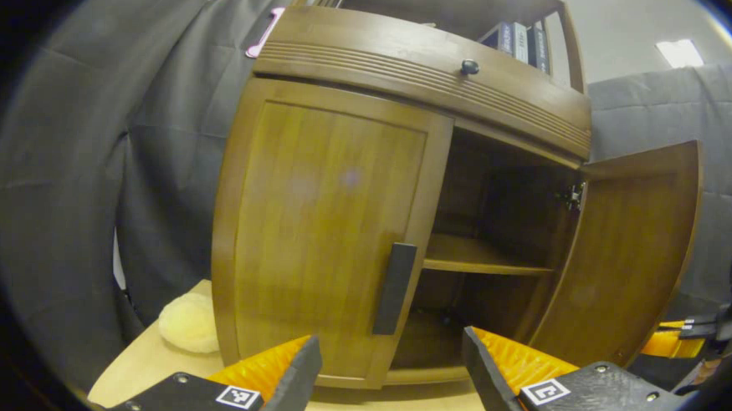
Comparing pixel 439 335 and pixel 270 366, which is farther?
pixel 439 335

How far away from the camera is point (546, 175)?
47.2 cm

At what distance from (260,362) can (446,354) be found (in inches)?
21.12

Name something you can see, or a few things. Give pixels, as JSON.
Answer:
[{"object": "dark vertical handle", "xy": [396, 288]}, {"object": "knobbed drawer", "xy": [468, 67]}, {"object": "wooden shoe cabinet", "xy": [420, 78]}, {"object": "shelf", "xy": [483, 258]}]

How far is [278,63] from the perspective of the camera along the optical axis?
278mm

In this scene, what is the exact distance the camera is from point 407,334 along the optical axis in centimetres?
55.6

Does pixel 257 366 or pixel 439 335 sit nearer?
pixel 257 366

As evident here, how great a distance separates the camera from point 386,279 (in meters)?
0.335

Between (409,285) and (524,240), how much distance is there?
1.083ft

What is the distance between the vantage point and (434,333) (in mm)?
573

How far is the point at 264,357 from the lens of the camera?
102mm

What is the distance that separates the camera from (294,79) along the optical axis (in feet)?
0.986

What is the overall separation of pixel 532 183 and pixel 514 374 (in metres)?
0.539

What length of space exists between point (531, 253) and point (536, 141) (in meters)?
0.282

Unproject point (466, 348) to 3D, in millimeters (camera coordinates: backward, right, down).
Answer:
(-120, 54, 90)

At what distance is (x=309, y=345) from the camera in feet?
0.400

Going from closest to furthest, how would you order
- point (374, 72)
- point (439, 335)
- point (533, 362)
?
point (533, 362) → point (374, 72) → point (439, 335)

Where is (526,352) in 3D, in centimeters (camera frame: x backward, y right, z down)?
(-9.1, 7.3, 7.9)
